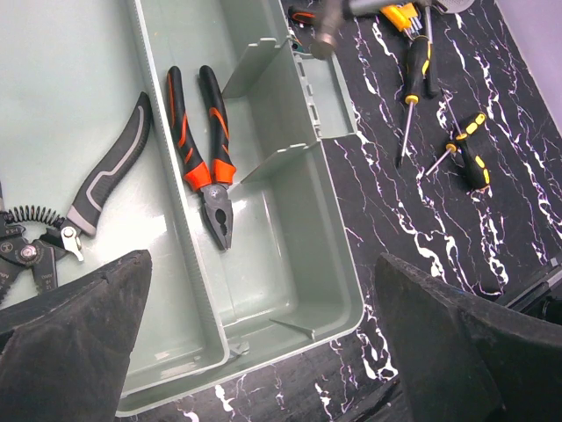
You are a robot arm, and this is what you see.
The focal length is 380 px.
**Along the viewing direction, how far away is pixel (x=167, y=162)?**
9.3 in or so.

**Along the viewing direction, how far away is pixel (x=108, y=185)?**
9.3 in or so.

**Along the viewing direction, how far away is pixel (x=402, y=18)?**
21.6 in or so.

